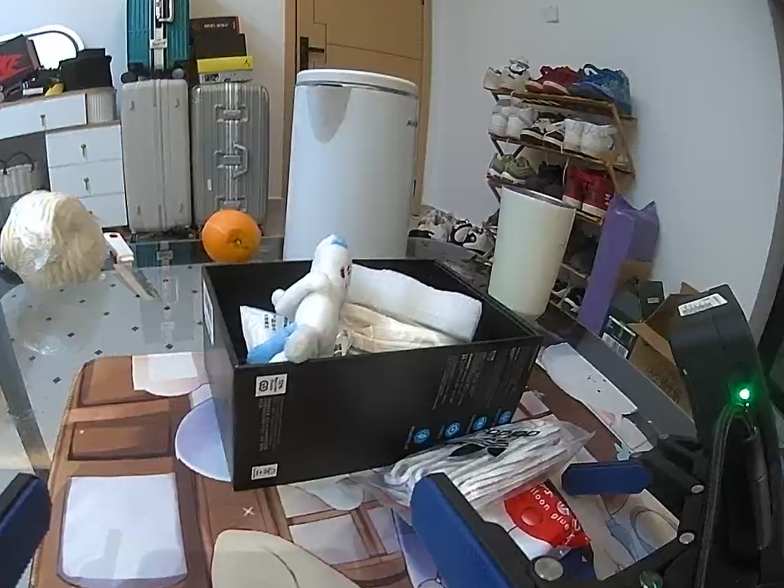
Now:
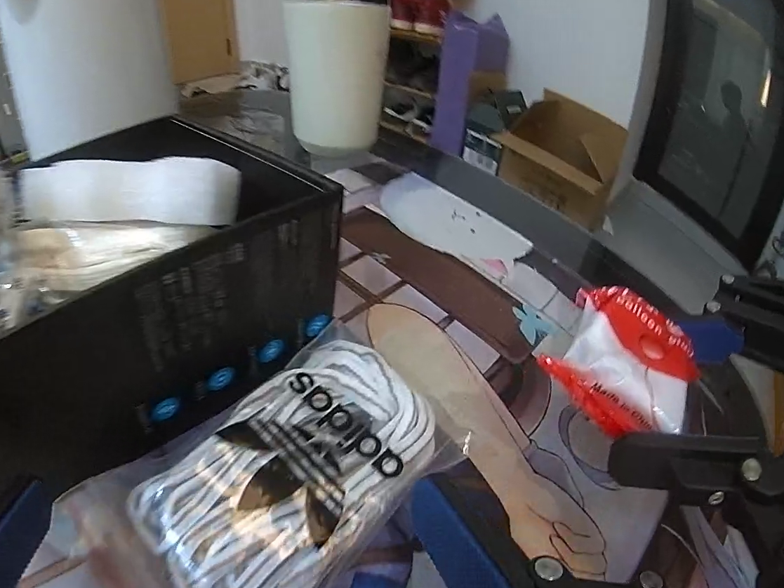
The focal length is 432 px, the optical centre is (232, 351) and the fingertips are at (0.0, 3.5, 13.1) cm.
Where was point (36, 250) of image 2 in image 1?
[354, 318]
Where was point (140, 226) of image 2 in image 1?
[425, 328]
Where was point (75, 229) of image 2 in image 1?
[384, 315]
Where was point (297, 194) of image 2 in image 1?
[517, 334]
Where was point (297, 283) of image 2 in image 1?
[507, 386]
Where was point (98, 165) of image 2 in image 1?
[411, 281]
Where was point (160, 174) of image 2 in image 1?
[448, 300]
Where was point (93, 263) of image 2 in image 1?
[392, 339]
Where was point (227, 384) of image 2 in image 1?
[453, 434]
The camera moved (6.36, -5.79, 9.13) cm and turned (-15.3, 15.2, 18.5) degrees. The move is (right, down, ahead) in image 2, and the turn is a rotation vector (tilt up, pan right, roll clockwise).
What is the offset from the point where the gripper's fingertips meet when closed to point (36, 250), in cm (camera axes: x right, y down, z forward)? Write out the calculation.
Same point in image 1: (354, 318)
Lens distortion: too large to triangulate
Estimated depth ≈ 15.4 cm
Right of the camera ≈ -7.7 cm
Down from the camera ≈ -4.0 cm
Offset = (right, down, depth) - fingertips = (-7.7, -4.0, 15.4) - (0.0, 3.5, 13.1) = (-7.7, -7.5, 2.3) cm
Would closing now pinch that exact spot? no
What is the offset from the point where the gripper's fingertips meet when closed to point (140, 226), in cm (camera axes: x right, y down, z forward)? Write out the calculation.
Same point in image 1: (425, 328)
Lens distortion: too large to triangulate
Estimated depth ≈ 14.9 cm
Right of the camera ≈ -3.3 cm
Down from the camera ≈ -4.5 cm
Offset = (right, down, depth) - fingertips = (-3.3, -4.5, 14.9) - (0.0, 3.5, 13.1) = (-3.3, -8.0, 1.8) cm
Would closing now pinch that exact spot? no
